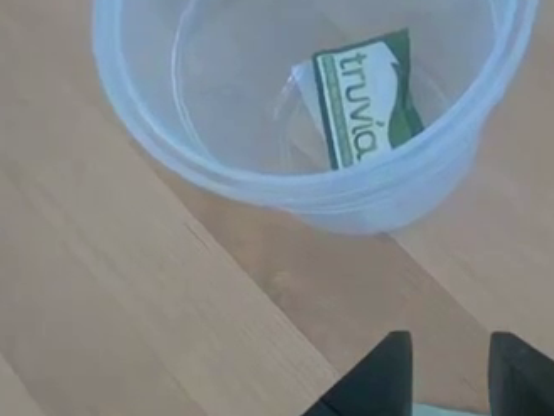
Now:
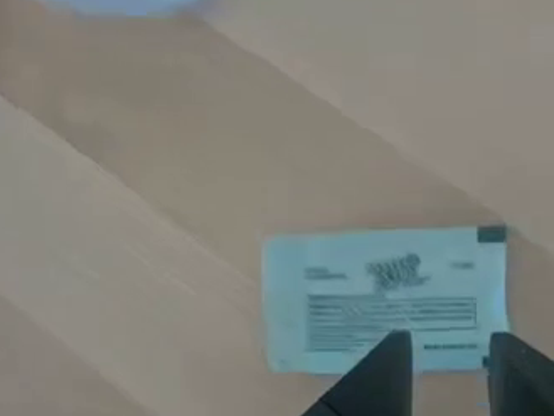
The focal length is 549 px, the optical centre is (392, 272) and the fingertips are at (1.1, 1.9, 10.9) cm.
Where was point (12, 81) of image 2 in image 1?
[243, 254]
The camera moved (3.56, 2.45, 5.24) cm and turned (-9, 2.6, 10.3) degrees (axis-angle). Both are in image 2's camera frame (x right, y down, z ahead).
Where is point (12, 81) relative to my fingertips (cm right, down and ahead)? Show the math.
Same point in image 1: (243, 254)
Lens distortion: small
Corrected for the turn = (243, 254) rotated by (9, -2.6, -10.3) degrees = (205, 196)
Disparity in x = 205 - 12 = 193 px
Pixels from centre = 205 - 392 = -187 px
Depth = (focal length * move right - pixels from centre * move ahead) / disparity = (549 * 3.56 - (-187) * 5.24) / 193 = (1954.44 - (-979.88)) / 193 = 2934.32 / 193 = 15.2 cm
Right of the camera ≈ -10.7 cm
Down from the camera ≈ -5.4 cm
Offset = (right, down, depth) - fingertips = (-10.7, -5.4, 15.2) - (1.1, 1.9, 10.9) = (-11.8, -7.3, 4.3) cm
Between the fingers? no
